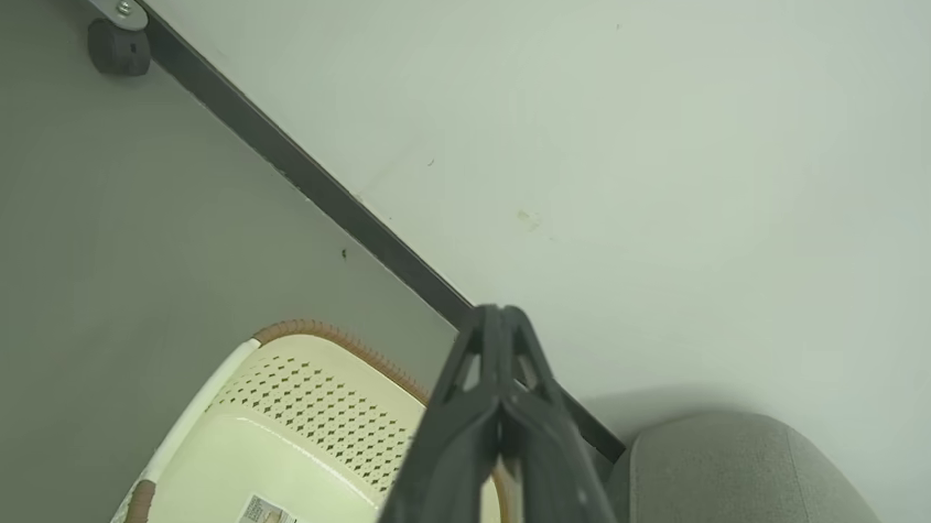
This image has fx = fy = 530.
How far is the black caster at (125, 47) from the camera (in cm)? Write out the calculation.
Real size ≈ 6.4 cm
Opposite edges: (87, 47), (149, 47)
Size in pixels = 149 - 87 = 62 px
Depth = focal length · real size / size in pixels = 530 · 6.4 / 62 = 54.7 cm
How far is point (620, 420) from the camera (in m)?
0.860
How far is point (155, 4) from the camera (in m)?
0.565
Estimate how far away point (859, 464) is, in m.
0.805
